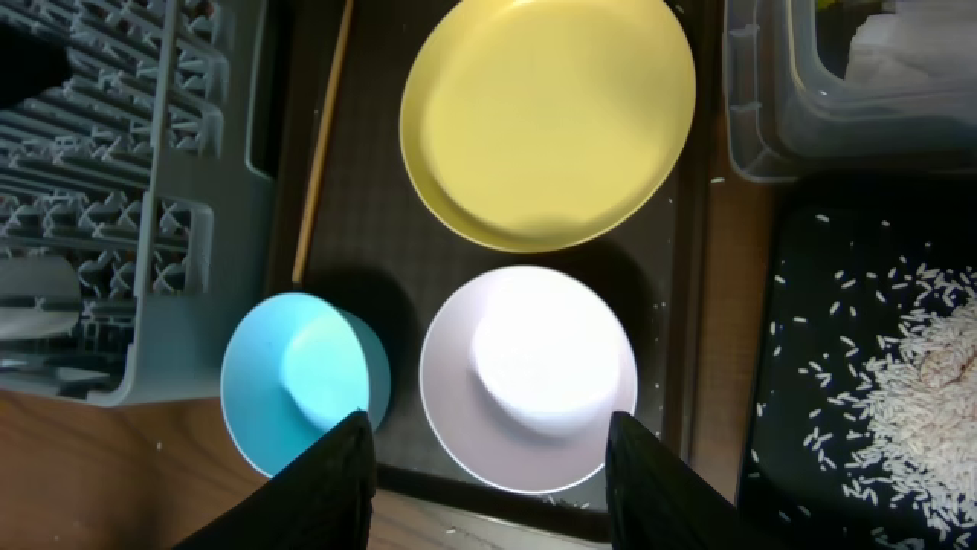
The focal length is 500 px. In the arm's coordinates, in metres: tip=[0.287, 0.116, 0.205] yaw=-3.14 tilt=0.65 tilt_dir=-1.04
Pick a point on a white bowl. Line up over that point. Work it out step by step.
White bowl: at (527, 375)
Going straight down, the gripper lands at: (611, 375)
Gap right in the picture ≈ -0.051 m
Gap up in the picture ≈ -0.002 m
Picture right, in the arm's axes = (cos(yaw), sin(yaw)) = (cos(-3.14), sin(-3.14)) = (-1.000, -0.002)
Picture up, in the arm's axes = (-sin(yaw), cos(yaw)) = (0.002, -1.000)
Move = gap right · picture right + gap up · picture up = -0.051 · (-1.000, -0.002) + (-0.002) · (0.002, -1.000) = (0.051, 0.002) m
Target = tip + move = (0.287, 0.116) + (0.051, 0.002) = (0.338, 0.118) m
Distance to move = √(0.051² + 0.002²) = 0.051 m
Already lined up (within 0.02 m)? 0.051 ≥ 0.02, so no
